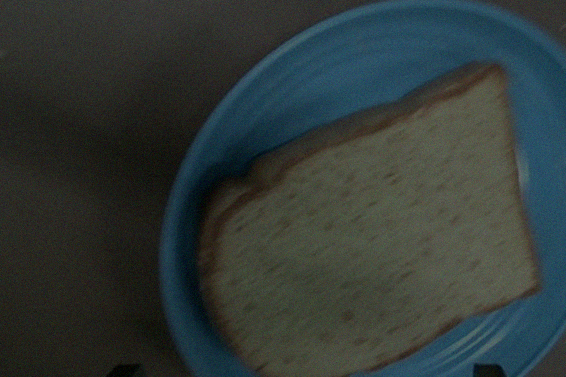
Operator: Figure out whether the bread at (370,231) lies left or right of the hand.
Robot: Right
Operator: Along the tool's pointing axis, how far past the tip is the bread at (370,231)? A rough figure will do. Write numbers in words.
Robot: Six centimetres
